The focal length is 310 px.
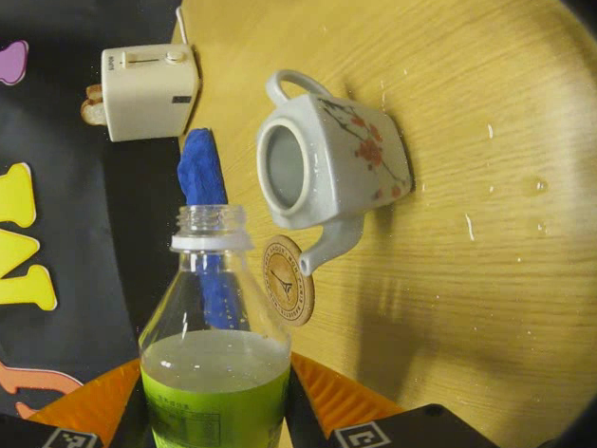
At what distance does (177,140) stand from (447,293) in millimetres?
580

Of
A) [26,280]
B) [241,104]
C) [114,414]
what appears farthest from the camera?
[26,280]

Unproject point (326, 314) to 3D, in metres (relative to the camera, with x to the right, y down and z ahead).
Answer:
(0.026, 0.084, 0.243)

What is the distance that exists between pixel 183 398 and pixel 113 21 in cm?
79.9

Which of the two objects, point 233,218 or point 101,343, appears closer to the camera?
point 233,218

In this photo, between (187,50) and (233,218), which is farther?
(187,50)

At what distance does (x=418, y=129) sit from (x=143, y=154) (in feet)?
1.76

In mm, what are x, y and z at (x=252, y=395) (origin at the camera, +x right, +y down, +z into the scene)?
(-11, 65, 87)

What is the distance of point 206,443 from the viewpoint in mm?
79

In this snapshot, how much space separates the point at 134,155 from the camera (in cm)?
51.7

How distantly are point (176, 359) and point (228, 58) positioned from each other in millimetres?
384

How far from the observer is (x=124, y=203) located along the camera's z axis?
0.51 m

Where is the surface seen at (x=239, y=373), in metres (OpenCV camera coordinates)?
(-0.016, 0.056, 0.087)

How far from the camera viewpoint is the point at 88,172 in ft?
1.53

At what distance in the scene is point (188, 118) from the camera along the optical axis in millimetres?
495

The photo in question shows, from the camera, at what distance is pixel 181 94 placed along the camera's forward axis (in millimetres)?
399

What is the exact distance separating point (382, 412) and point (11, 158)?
2.229 ft

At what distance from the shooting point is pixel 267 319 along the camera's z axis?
0.344ft

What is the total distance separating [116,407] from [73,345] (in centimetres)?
58.4

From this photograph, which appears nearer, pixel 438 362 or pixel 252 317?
pixel 252 317

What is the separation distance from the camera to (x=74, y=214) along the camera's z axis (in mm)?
454

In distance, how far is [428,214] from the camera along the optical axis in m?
0.15

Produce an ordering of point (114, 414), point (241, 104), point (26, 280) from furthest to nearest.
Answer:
point (26, 280) > point (241, 104) > point (114, 414)
